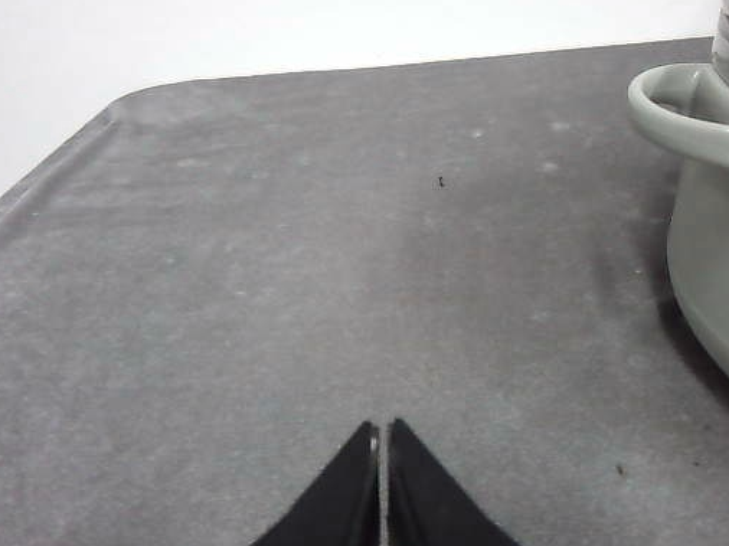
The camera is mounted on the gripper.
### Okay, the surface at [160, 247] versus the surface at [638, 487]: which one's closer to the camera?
the surface at [638, 487]

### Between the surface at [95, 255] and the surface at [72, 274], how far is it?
0.9 in

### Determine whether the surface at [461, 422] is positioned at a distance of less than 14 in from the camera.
yes

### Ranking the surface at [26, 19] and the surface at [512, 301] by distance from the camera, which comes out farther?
the surface at [26, 19]

